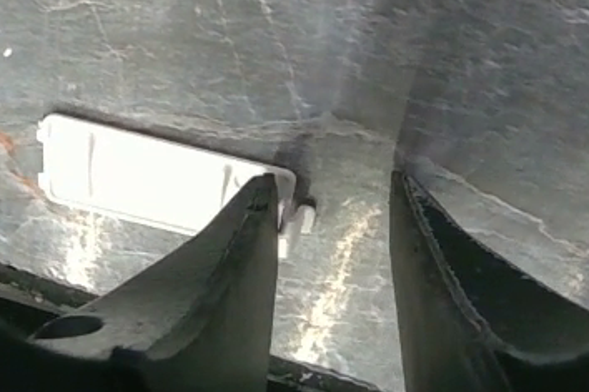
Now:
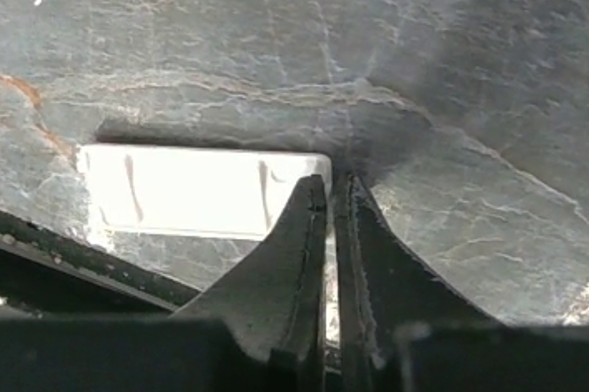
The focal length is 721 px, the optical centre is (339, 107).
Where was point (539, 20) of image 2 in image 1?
[494, 52]
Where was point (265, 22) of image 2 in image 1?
[231, 64]
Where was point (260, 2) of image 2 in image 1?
[225, 45]
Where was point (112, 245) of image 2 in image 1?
[92, 283]
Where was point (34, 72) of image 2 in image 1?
[6, 120]
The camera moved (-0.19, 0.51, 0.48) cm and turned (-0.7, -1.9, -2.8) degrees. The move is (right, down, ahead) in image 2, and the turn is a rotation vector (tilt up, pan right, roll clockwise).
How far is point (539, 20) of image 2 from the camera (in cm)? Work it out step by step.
Same point in image 1: (494, 52)
Lens distortion: small
Without the rotation = (494, 52) rotated by (0.7, 1.9, 2.8) degrees = (522, 51)
Shift in y = 51 − 20 = 31 px
Pixels from centre = 51 − 107 = -56 px
Depth = (focal length × move down − pixels from centre × move ahead) / shift = (721 × 0.51 − (-56) × 0.48) / 31 = (367.71 − (-26.88)) / 31 = 394.59 / 31 = 12.7 cm
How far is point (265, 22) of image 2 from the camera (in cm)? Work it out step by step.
Same point in image 1: (231, 64)
Lens distortion: small
Without the rotation = (231, 64) rotated by (0.7, 1.9, 2.8) degrees = (258, 51)
Shift in y = 51 − 22 = 29 px
Pixels from centre = 51 − 107 = -56 px
Depth = (focal length × move down − pixels from centre × move ahead) / shift = (721 × 0.51 − (-56) × 0.48) / 29 = (367.71 − (-26.88)) / 29 = 394.59 / 29 = 13.6 cm
